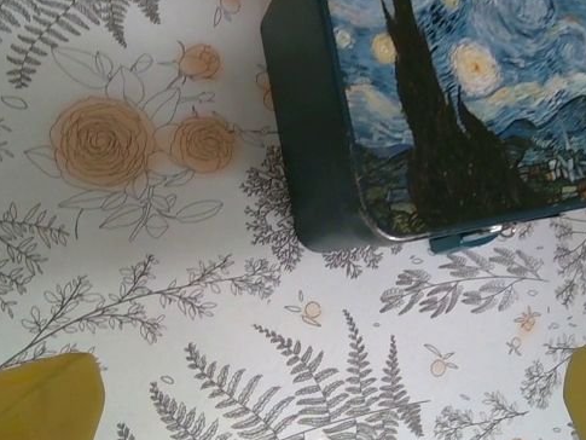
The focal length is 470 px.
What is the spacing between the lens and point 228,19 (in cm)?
22.7

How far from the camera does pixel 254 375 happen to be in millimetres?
206

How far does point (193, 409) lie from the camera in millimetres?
197

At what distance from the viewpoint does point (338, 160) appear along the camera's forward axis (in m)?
0.160

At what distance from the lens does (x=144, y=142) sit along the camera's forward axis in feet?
0.678

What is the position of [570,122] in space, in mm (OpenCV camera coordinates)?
(117, -41, 187)

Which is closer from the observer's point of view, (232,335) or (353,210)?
(353,210)

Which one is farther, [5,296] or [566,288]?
[566,288]

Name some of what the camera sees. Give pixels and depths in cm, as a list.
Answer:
- box (479, 77): 17.5 cm

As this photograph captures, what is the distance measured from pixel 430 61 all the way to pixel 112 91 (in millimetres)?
134

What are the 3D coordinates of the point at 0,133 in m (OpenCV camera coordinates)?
(-0.114, -0.034, 0.190)

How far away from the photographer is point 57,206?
0.193m

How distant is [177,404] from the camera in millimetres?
195

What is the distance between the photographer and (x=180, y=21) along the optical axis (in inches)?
8.64

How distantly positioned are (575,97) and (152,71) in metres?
0.185

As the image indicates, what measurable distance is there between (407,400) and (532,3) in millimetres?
190

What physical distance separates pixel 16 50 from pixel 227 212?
0.108 meters

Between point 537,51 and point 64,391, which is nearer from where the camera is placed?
point 64,391
